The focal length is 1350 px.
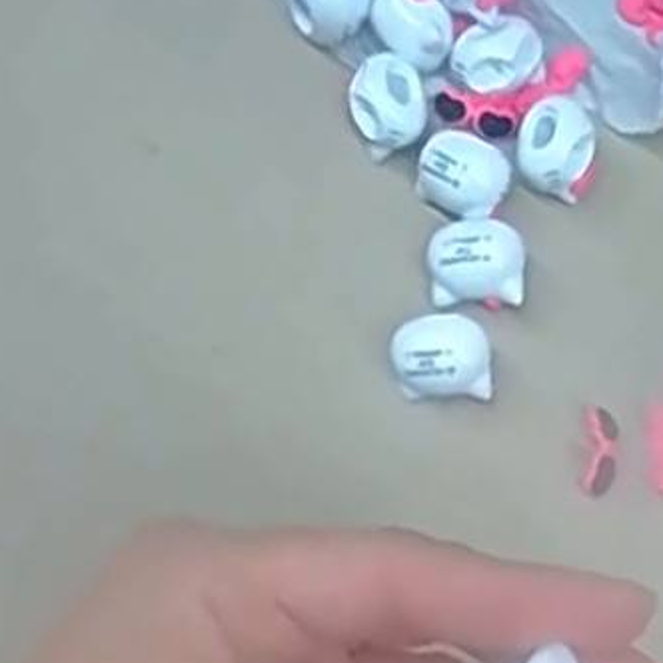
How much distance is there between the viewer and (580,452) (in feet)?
1.160

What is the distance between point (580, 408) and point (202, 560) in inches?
6.43

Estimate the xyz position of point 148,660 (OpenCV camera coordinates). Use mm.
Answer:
(-29, 52, 215)

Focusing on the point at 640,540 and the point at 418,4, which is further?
the point at 418,4

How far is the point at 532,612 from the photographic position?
21.5 cm

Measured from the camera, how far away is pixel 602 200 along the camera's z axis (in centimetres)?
37.8

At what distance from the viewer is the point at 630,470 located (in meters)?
0.351

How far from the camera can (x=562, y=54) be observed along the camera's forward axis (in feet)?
1.272

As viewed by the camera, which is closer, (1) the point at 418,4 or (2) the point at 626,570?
(2) the point at 626,570

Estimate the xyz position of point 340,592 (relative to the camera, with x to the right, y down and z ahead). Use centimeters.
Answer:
(0.1, 4.2, 21.8)

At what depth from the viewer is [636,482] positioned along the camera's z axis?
1.149 feet

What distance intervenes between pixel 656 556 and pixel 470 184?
0.364 feet

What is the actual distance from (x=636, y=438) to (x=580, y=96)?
0.101 meters

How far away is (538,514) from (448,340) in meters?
0.052

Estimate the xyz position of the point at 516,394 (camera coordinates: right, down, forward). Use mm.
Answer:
(50, 17, 361)

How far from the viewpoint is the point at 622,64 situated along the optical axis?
0.381 m

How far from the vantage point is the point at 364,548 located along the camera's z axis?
0.221 meters

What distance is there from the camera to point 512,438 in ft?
1.174

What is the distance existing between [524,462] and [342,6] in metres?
0.136
